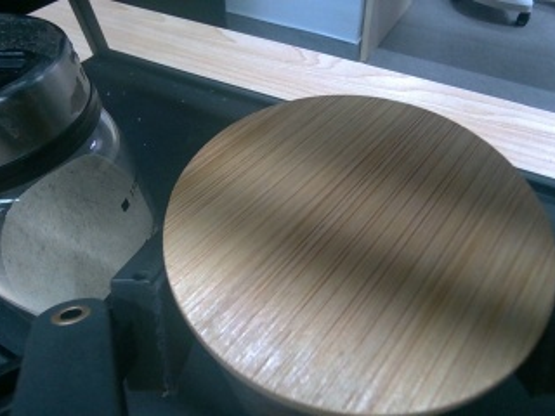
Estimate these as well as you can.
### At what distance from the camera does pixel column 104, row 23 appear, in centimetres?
35.5

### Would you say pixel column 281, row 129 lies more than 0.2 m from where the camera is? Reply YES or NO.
NO

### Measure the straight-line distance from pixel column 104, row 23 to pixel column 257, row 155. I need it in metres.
0.347

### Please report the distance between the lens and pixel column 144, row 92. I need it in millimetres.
260

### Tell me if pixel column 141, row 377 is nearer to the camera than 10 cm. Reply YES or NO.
YES

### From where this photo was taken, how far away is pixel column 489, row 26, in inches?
69.6

